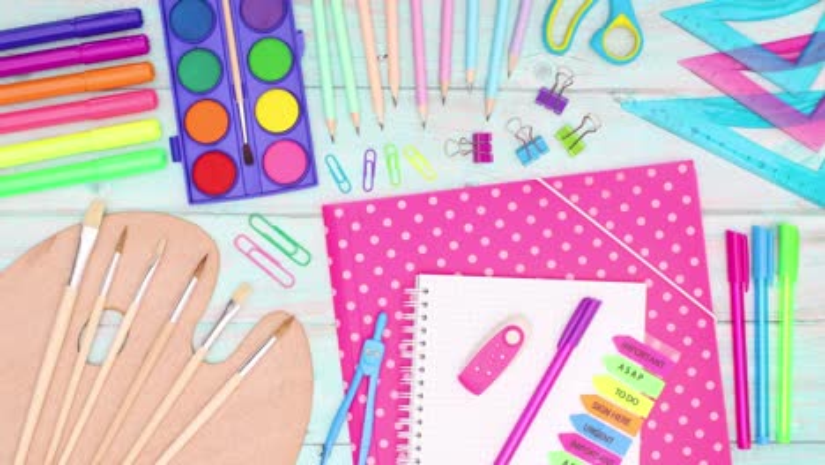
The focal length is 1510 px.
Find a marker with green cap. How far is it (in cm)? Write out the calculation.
Location: (787, 324)
Edges: (783, 442), (788, 224)
Span in pixels = sqrt((788 - 783)^2 + (442 - 224)^2) = 218 px
Real span: about 14.6 cm
Distance = focal length * real span / span in pixels = 1510 * 14.6 / 218 = 101.1 cm
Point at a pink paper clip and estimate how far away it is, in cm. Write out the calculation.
Location: (265, 261)
Edges: (235, 236), (293, 286)
Span in pixels = sqrt((293 - 235)^2 + (286 - 236)^2) = 77 px
Real span: about 5.0 cm
Distance = focal length * real span / span in pixels = 1510 * 5.0 / 77 = 98.1 cm
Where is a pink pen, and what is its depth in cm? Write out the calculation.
Location: (739, 330)
Edges: (734, 231), (744, 448)
Span in pixels = sqrt((744 - 734)^2 + (448 - 231)^2) = 217 px
Real span: about 14.4 cm
Distance = focal length * real span / span in pixels = 1510 * 14.4 / 217 = 100.2 cm
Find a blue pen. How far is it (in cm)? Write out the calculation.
Location: (762, 323)
Edges: (760, 226), (762, 442)
Span in pixels = sqrt((762 - 760)^2 + (442 - 226)^2) = 216 px
Real span: about 14.4 cm
Distance = focal length * real span / span in pixels = 1510 * 14.4 / 216 = 100.7 cm
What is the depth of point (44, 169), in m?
0.982
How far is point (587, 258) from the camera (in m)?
1.003
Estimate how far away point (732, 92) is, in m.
1.006
